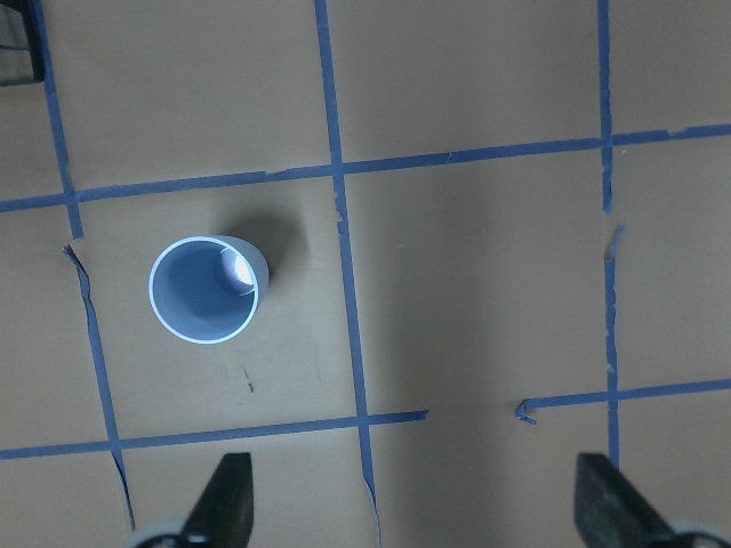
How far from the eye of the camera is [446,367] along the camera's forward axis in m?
0.50

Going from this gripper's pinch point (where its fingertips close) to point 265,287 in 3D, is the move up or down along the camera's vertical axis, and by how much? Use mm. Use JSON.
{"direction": "up", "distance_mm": 48}

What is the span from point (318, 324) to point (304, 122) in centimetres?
18.2

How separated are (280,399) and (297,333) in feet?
0.22

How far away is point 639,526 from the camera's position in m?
0.11

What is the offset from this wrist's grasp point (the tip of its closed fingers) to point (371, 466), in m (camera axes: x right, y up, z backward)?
(-0.009, -0.128, -0.355)

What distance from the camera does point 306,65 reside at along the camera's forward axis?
1.495ft

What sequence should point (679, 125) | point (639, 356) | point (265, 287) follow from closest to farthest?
point (265, 287), point (679, 125), point (639, 356)

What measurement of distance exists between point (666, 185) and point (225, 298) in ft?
1.34

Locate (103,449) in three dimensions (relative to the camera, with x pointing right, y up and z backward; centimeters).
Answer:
(-25.6, -16.7, -51.0)

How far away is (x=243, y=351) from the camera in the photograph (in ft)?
1.63

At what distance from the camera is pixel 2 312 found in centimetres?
48.8

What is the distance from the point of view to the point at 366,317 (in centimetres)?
49.2

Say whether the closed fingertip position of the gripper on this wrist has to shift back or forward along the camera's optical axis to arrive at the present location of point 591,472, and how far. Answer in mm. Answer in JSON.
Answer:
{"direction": "back", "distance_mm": 25}

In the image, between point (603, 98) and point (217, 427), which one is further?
point (217, 427)

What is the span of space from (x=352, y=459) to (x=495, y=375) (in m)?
0.16

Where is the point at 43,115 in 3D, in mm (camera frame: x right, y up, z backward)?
(-283, 140, -460)

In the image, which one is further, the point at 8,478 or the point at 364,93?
the point at 8,478

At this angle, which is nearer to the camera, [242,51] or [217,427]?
[242,51]

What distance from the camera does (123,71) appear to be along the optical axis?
0.46 metres

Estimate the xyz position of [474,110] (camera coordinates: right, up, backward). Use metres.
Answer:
(0.093, 0.145, -0.463)

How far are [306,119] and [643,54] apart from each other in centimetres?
29.7

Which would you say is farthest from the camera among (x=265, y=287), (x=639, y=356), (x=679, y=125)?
(x=639, y=356)

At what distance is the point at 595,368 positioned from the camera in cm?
50.1

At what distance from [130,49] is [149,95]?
0.131 feet

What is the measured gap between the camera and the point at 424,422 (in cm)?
50.9

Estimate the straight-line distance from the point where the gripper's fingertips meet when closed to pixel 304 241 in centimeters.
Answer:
33.9
